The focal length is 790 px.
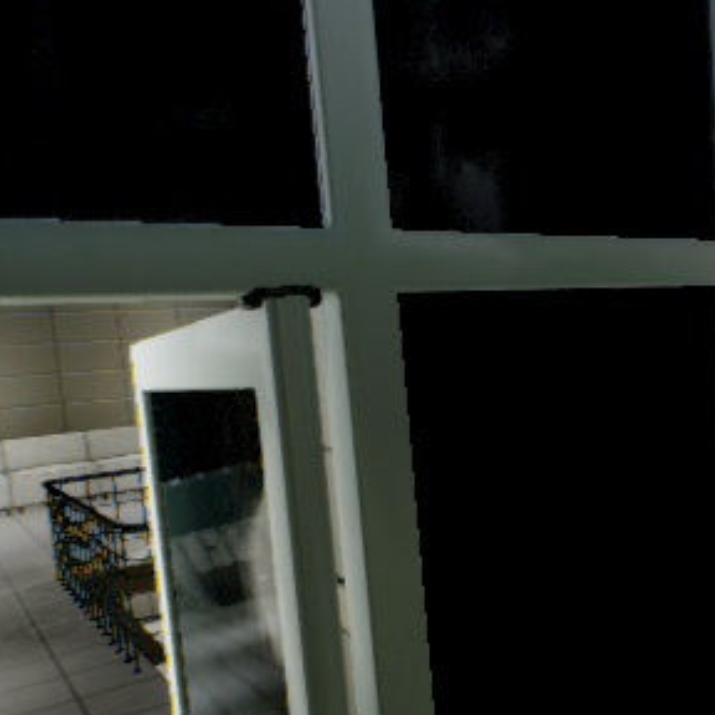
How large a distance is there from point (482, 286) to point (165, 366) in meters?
0.66

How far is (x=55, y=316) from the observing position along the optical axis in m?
14.2

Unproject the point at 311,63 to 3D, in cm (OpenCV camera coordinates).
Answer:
(-4, -32, 93)

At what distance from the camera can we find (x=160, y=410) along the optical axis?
1664 millimetres

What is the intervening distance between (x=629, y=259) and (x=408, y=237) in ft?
1.21

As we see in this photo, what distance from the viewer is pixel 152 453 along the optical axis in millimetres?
1733

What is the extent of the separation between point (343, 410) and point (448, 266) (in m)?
0.22

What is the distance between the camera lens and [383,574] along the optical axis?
91 centimetres

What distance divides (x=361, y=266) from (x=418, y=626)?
430mm

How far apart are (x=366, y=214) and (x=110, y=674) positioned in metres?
5.26

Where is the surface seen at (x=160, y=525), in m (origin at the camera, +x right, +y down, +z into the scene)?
(-0.40, 0.36, 1.73)

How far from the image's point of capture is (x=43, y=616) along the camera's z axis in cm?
700

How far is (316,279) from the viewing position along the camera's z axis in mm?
897

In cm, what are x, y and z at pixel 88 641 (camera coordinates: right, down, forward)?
(-195, 215, 616)

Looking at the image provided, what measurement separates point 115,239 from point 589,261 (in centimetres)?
61

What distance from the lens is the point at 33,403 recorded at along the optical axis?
1400cm

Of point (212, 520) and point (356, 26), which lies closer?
point (356, 26)

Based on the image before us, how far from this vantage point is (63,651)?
19.7 feet

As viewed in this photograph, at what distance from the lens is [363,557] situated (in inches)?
35.9
